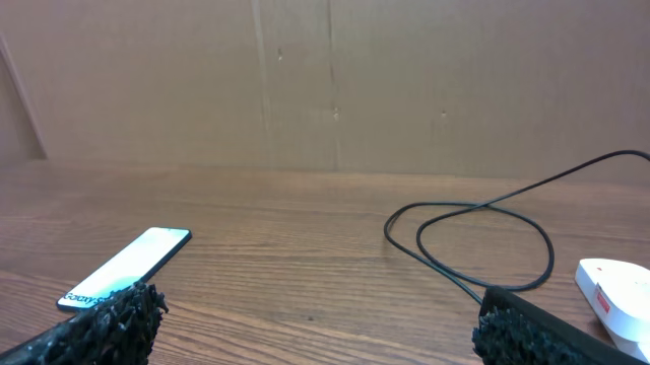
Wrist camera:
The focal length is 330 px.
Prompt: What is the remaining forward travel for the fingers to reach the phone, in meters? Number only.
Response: 0.264

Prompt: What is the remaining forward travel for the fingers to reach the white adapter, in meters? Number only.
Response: 0.129

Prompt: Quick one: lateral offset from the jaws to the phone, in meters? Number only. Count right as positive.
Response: -0.239

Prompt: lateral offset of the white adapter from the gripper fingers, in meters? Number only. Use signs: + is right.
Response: 0.233

